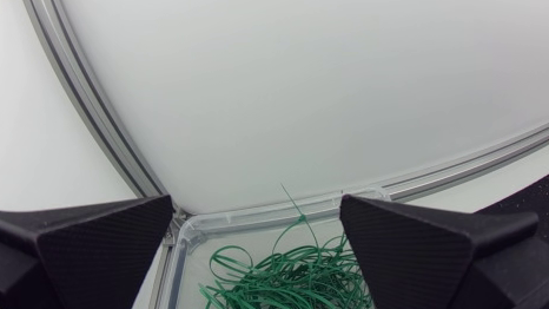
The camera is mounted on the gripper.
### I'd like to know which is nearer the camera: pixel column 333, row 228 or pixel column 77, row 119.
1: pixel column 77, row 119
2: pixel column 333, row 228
1

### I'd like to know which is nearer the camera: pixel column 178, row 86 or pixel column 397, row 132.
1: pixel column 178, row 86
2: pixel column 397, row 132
1

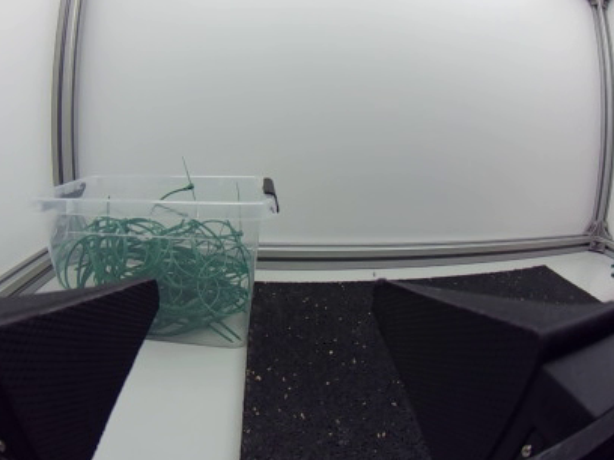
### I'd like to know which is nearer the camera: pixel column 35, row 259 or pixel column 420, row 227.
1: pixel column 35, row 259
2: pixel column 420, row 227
1

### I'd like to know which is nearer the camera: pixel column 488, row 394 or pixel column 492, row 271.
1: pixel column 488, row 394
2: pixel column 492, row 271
1

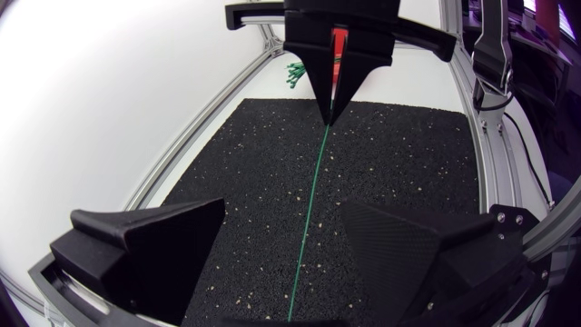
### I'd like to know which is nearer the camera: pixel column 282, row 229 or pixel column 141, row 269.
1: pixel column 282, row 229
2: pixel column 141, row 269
2

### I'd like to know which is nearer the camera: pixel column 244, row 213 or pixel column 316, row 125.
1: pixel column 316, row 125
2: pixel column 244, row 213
2

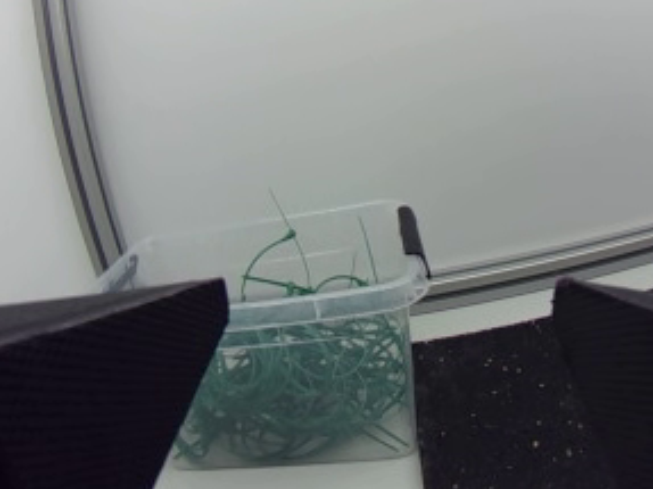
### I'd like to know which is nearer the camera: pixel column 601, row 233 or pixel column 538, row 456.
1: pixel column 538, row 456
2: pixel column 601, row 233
1

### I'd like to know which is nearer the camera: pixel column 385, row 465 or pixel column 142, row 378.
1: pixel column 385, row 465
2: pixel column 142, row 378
2

